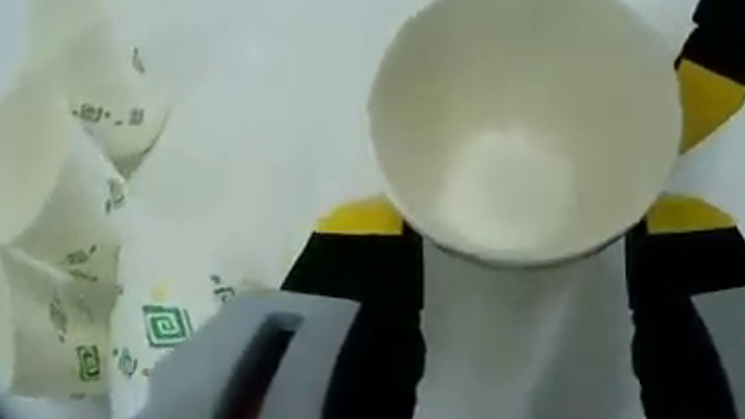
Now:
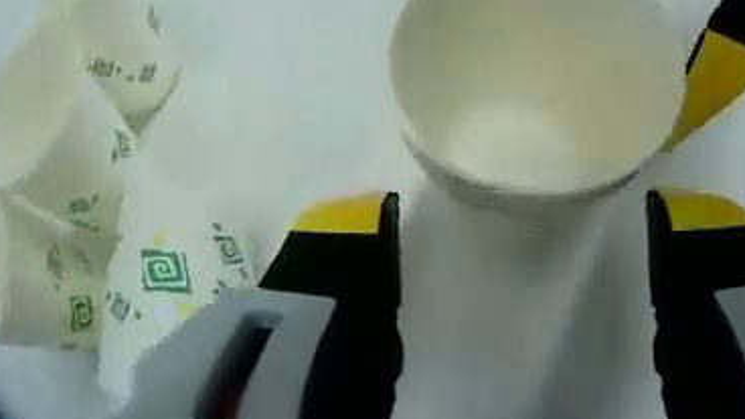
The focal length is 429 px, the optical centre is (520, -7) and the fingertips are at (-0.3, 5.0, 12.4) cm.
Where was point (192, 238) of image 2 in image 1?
[191, 291]
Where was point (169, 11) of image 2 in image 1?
[154, 45]
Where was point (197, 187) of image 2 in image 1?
[192, 228]
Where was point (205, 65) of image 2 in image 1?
[193, 97]
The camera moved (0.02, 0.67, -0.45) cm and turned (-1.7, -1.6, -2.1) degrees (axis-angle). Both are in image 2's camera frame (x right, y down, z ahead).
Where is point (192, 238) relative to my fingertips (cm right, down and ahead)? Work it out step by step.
In image 1: (191, 291)
Lens distortion: too large to triangulate
Depth by eye ≈ 12.1 cm
Right of the camera ≈ -14.3 cm
Down from the camera ≈ 10.7 cm
From the fingertips = (right, down, depth) − fingertips = (-14.3, 10.7, 12.1) − (-0.3, 5.0, 12.4) = (-14.0, 5.7, -0.3) cm
Would the fingertips close on that exact spot? no
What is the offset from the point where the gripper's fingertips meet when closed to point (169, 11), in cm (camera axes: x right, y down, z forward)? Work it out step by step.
In image 1: (154, 45)
Lens distortion: too large to triangulate
Depth by eye ≈ 20.4 cm
Right of the camera ≈ -22.4 cm
Down from the camera ≈ 1.1 cm
From the fingertips = (right, down, depth) − fingertips = (-22.4, 1.1, 20.4) − (-0.3, 5.0, 12.4) = (-22.1, -3.9, 8.0) cm
Would the fingertips close on that exact spot? no
